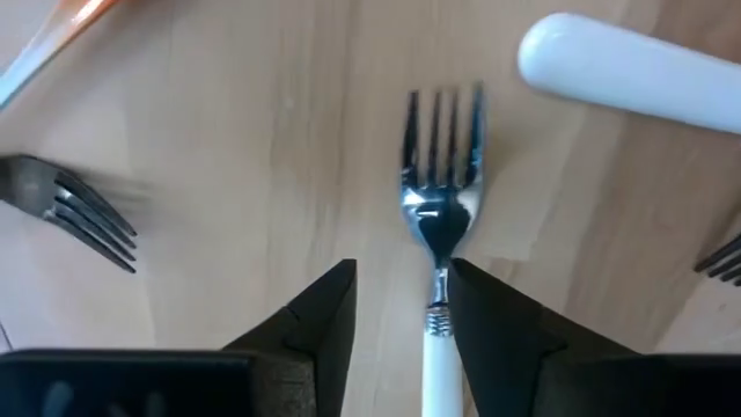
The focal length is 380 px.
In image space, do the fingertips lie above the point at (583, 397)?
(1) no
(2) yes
(2) yes

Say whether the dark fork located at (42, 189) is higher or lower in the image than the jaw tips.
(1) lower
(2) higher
(2) higher

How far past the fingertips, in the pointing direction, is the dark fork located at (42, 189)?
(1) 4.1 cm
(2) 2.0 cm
(2) 2.0 cm

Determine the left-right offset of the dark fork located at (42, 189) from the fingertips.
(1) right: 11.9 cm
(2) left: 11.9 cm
(2) left: 11.9 cm

